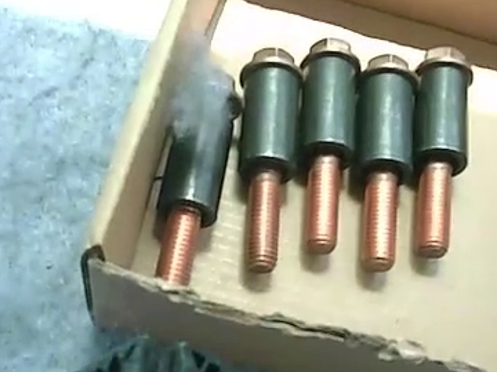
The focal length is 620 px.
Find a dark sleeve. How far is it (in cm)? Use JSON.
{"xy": [332, 101], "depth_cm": 19.5}
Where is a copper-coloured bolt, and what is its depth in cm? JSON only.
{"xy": [320, 204], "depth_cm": 18.6}
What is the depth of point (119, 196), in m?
0.133
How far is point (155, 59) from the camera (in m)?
0.149
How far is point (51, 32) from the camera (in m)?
0.214
